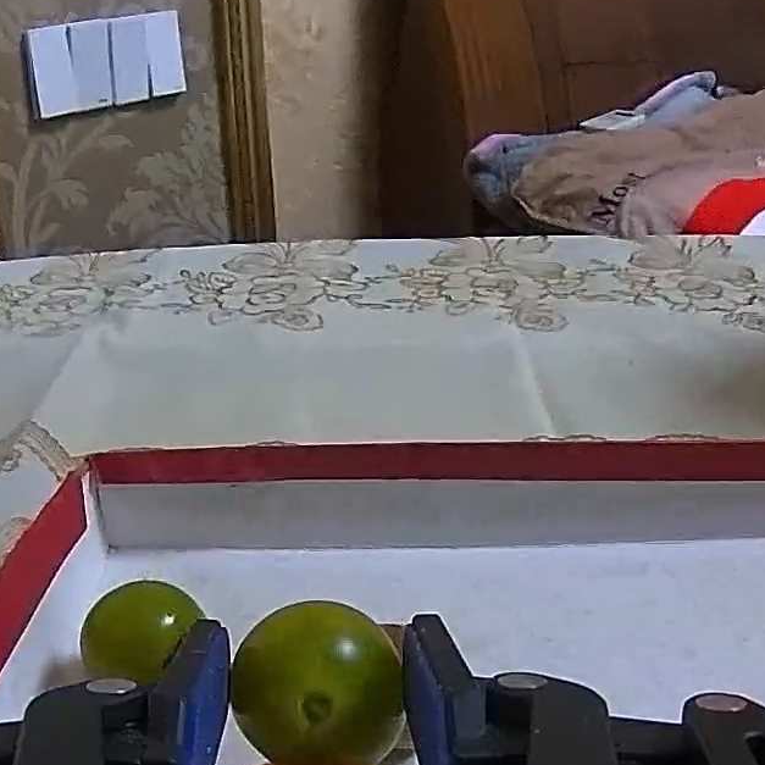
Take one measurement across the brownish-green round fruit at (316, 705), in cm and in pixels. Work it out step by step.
True span ≈ 2.9 cm
Opposite edges: (316, 602), (316, 763)
Span in pixels = 763 − 602 = 161 px
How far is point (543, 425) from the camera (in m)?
0.351
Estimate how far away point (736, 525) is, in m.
0.269
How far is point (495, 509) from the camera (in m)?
0.274
